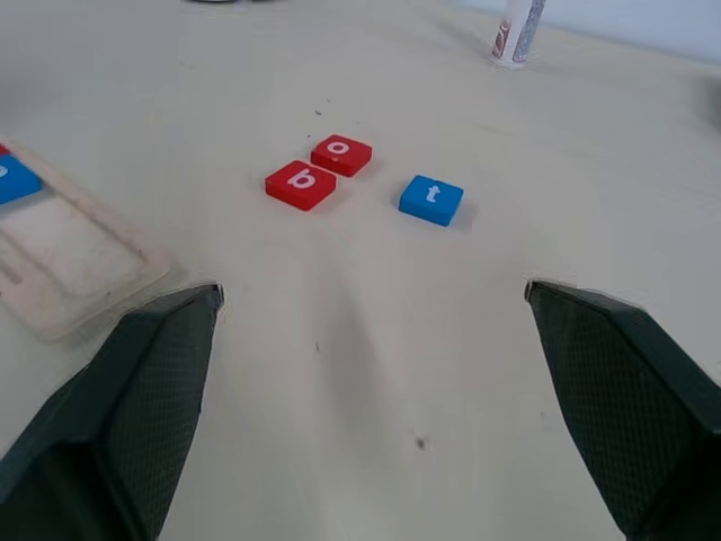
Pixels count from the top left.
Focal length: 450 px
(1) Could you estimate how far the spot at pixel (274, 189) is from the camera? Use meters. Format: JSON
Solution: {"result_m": 0.269}
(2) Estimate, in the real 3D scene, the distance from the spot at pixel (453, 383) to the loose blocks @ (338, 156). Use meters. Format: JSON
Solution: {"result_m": 0.175}
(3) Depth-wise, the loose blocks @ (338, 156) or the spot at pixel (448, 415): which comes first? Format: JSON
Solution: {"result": "spot at pixel (448, 415)"}
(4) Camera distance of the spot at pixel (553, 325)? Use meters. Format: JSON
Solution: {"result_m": 0.093}
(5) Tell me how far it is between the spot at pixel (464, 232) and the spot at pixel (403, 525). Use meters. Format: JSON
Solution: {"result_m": 0.166}
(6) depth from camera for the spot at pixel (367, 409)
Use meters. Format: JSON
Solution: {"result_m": 0.175}
